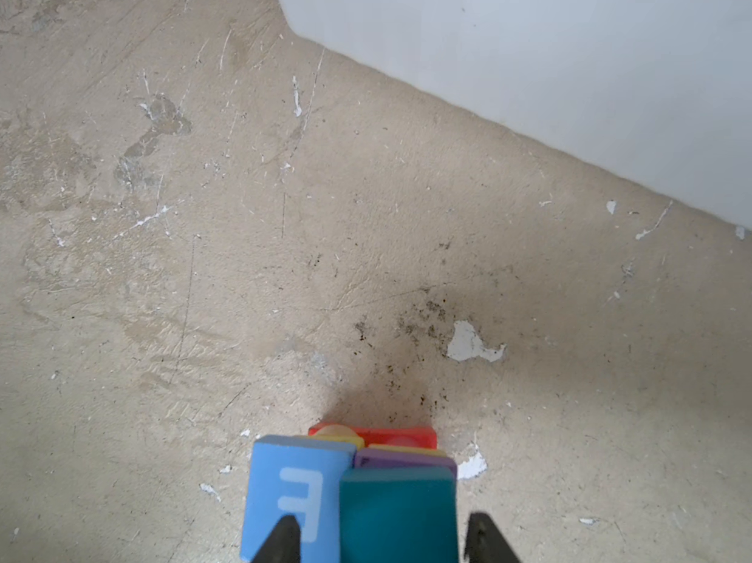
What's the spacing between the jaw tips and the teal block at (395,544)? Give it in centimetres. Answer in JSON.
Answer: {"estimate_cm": 0.5}
